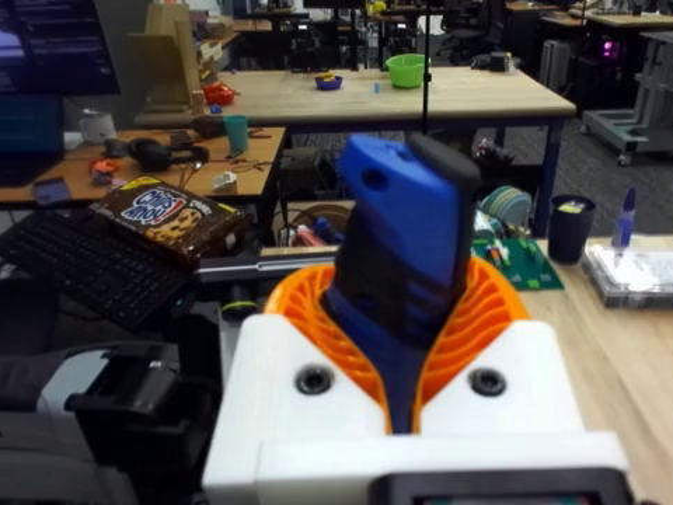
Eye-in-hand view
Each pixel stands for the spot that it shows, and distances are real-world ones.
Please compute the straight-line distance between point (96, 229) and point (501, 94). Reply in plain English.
Best guess: 1.83 meters.
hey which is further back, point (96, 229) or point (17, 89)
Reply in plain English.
Point (17, 89) is the more distant one.
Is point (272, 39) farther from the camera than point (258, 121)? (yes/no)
Yes
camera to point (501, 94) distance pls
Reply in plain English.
Close to 2.20 meters.
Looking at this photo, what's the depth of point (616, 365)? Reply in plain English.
I'd estimate 0.60 meters.
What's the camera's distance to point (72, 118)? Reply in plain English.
That's 1.78 meters.
